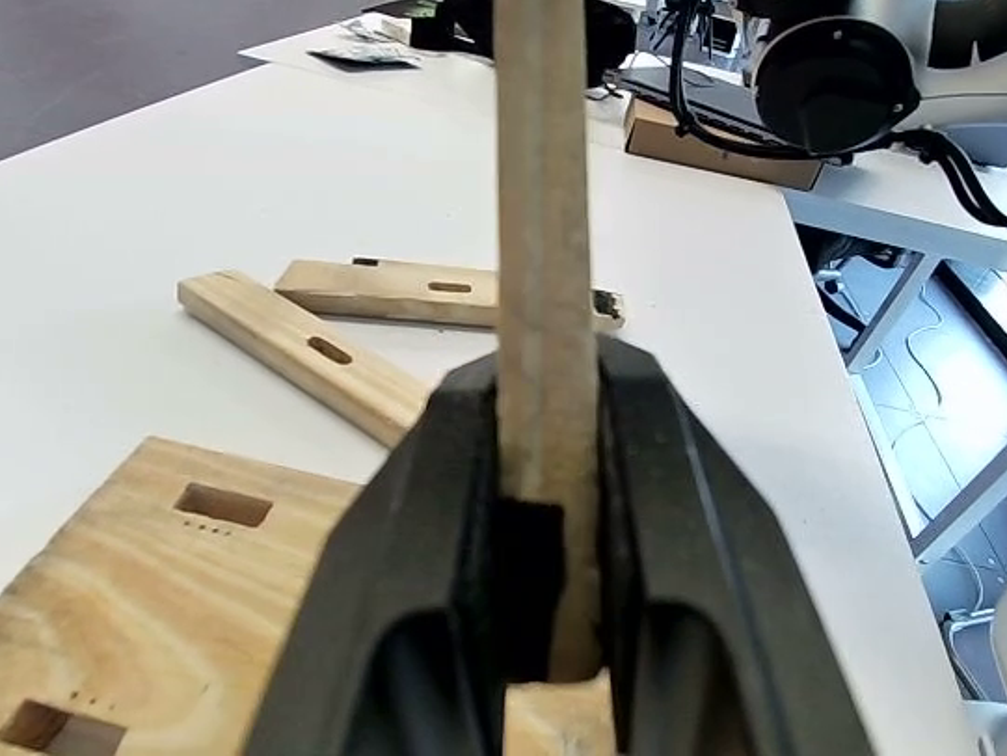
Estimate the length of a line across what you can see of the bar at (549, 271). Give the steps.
Real size: about 1.2 cm
Opposite edges: (498, 272), (591, 271)
Size in the image = sqrt((591 - 498)^2 + (272 - 271)^2) = 93 px
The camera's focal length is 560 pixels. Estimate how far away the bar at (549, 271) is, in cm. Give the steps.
Distance from the camera = focal length * real size / size in the image = 560 * 1.2 / 93 = 7.2 cm
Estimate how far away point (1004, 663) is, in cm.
23.8
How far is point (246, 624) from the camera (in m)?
0.194
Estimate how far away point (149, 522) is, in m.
0.217
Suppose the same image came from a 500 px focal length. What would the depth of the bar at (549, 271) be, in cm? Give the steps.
Distance from the camera = focal length * real size / size in the image = 500 * 1.2 / 93 = 6.5 cm
